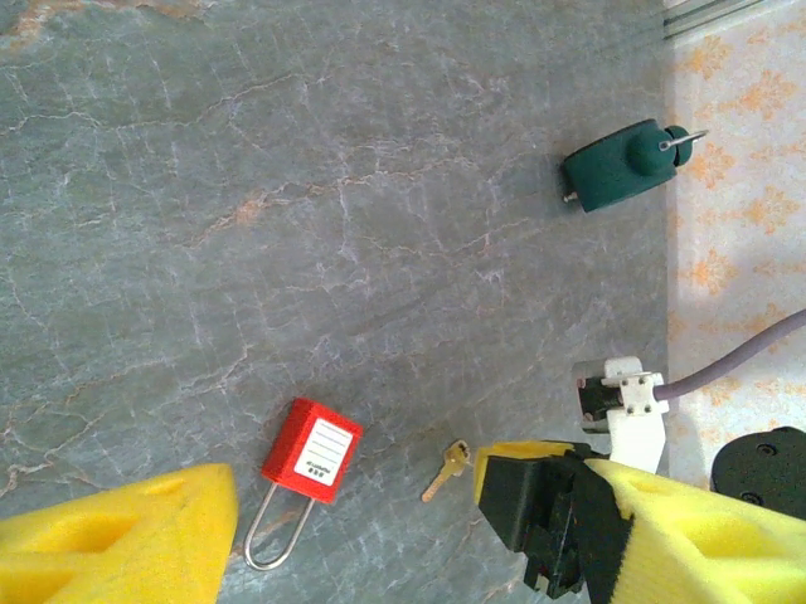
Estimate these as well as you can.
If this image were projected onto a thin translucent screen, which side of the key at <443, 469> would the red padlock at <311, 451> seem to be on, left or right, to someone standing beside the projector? Left
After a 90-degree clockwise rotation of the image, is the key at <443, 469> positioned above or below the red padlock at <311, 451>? Below
